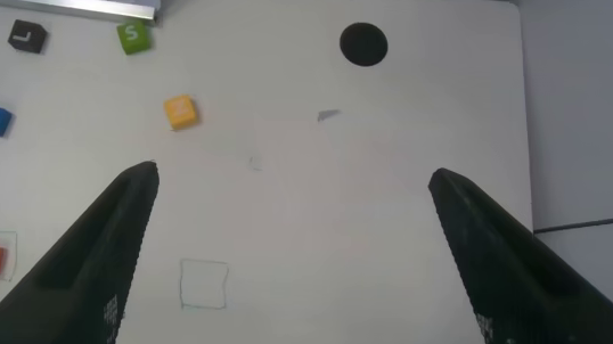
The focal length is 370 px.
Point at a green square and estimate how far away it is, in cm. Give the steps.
Position in the image: (132, 30)
Opposite edges: (130, 23), (138, 52)
Size in pixels = sqrt((138 - 130)**2 + (52 - 23)**2) = 30 px
Physical size ~ 3.3 cm
Distance = focal length * physical size / size in pixels = 370 * 3.3 / 30 = 40.7 cm
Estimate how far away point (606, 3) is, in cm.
35.0
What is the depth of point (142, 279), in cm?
38.5
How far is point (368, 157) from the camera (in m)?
0.421
